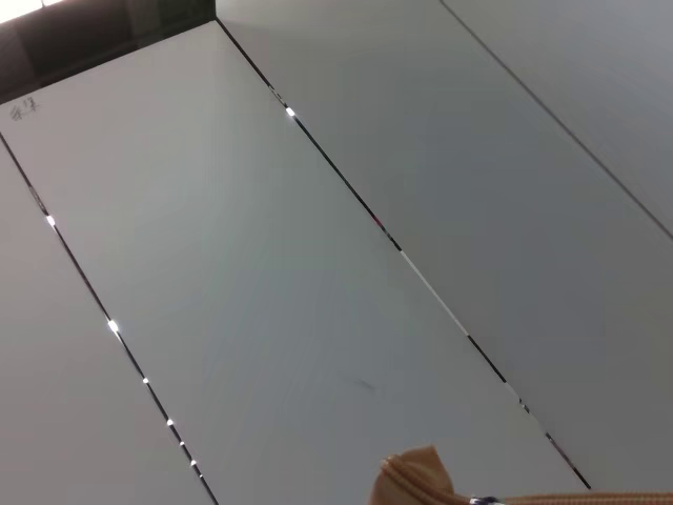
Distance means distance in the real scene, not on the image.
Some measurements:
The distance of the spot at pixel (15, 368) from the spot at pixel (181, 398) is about 8 inches.
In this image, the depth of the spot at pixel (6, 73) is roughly 106 inches.
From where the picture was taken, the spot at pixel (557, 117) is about 24 inches away.
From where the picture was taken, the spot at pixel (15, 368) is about 31 inches away.
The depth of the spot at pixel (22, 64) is 107 inches.
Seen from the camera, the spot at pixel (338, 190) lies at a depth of 37 inches.
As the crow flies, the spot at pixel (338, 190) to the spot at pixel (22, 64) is 92 inches.
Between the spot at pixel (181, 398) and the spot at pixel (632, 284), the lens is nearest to the spot at pixel (632, 284).
